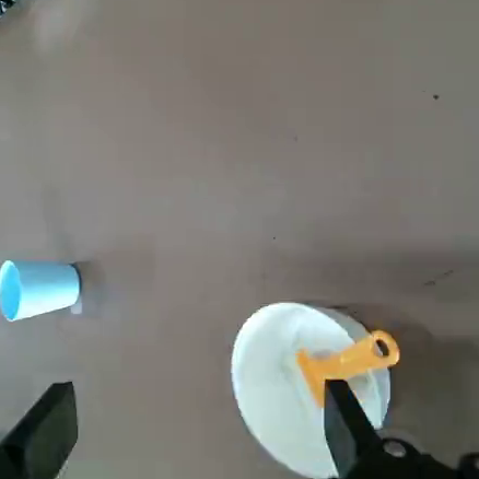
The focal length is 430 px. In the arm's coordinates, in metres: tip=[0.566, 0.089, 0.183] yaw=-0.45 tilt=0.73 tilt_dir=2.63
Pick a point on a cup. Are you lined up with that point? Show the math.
Cup: pixel (32, 288)
Where the gripper would land if lowered straight down: (393, 297)
Gap right in the image: about -0.407 m
Gap up in the image: about -0.035 m (measured in the arm's xy plane; from this camera angle, the point appears above the landing spot)
Image right, in the arm's axes = (cos(yaw), sin(yaw)) = (cos(-0.45), sin(-0.45)) = (0.900, -0.435)
Image up, in the arm's axes = (-sin(yaw), cos(yaw)) = (0.435, 0.900)
Move = gap right * image right + gap up * image up = -0.407 * (0.900, -0.435) + (-0.035) * (0.435, 0.900) = (-0.382, 0.146) m
Goal = tip + move = (0.566, 0.089) + (-0.382, 0.146) = (0.184, 0.235) m
Length of the move = sqrt((-0.382)^2 + 0.146^2) = 0.409 m
Lined up (within 0.02 m)? 0.409 >= 0.02, so no
